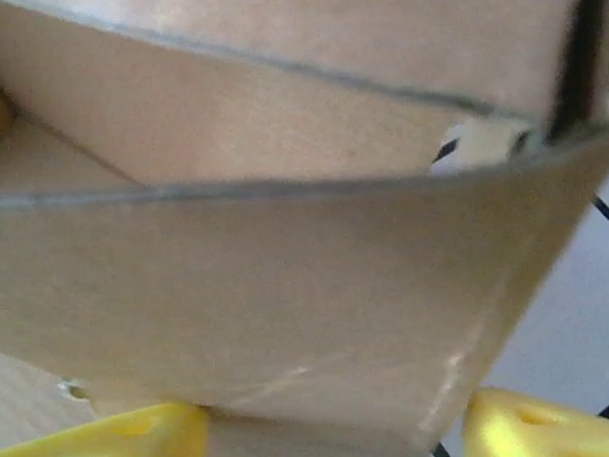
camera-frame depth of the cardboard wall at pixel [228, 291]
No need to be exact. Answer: 6 centimeters
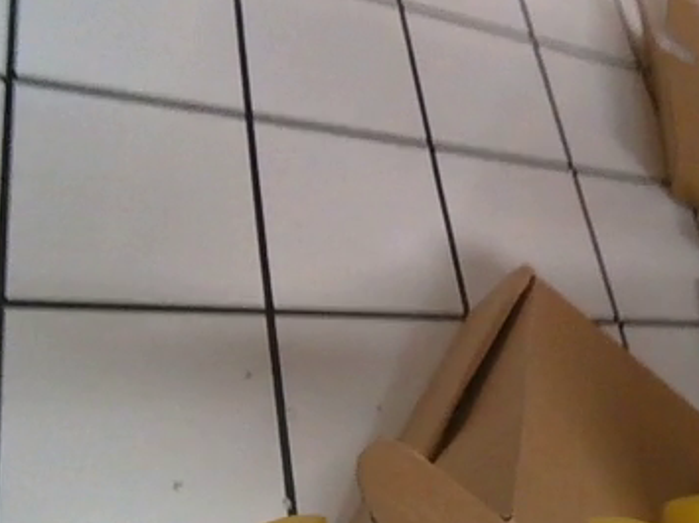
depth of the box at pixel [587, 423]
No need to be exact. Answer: 27 centimeters
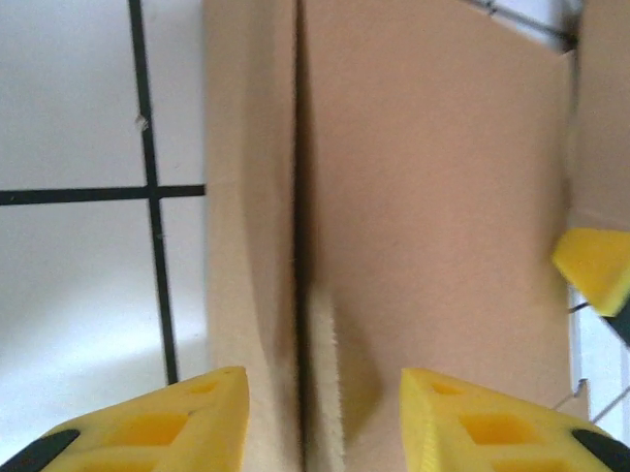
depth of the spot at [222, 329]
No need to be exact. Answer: 13 centimeters
